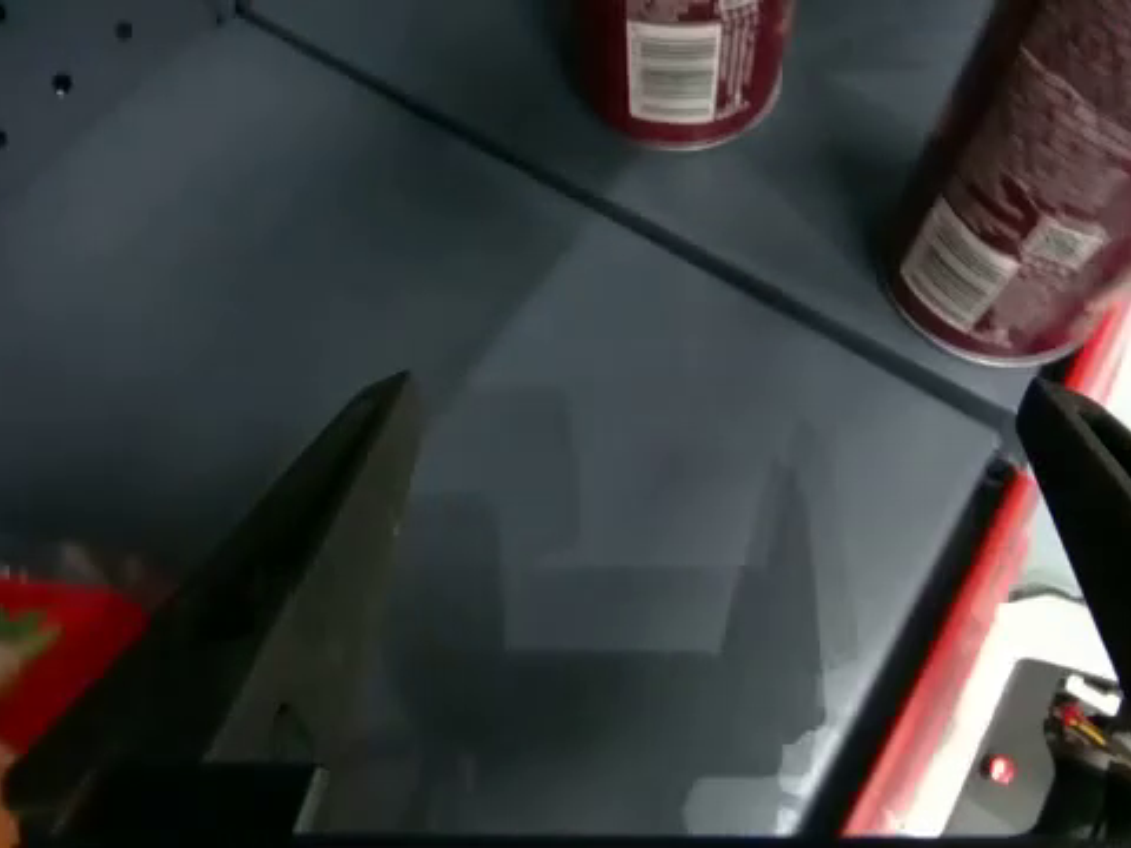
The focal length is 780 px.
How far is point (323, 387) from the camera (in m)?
0.214
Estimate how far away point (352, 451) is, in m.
0.105
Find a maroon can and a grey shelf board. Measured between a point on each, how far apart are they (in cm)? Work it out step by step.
Maroon can: at (682, 57), depth ≈ 21.1 cm
Grey shelf board: at (693, 486), depth ≈ 20.4 cm
Offset in the image plane ≈ 11.6 cm
Depth offset = 21.1 - 20.4 = 0.7 cm
Distance = √(offset in the image plane² + depth offset²) = √(11.6² + 0.7²) = 11.6 cm
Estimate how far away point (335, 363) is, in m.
0.216
